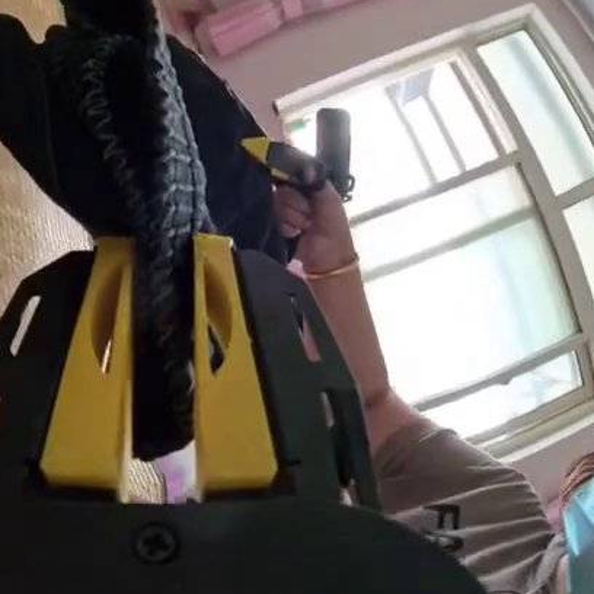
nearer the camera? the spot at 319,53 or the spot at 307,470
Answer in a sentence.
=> The spot at 307,470 is closer.
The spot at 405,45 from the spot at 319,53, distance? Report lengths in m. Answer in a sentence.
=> It's about 0.55 m.
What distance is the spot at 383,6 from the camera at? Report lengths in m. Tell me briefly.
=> About 2.27 m.
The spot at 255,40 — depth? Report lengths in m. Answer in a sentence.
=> I'd estimate 2.31 m.
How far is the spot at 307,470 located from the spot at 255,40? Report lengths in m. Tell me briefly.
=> approx 2.79 m
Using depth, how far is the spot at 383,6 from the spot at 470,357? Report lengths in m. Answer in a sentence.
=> It comes to 2.17 m.
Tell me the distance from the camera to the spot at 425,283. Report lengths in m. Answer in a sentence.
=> The spot at 425,283 sits about 2.40 m away.
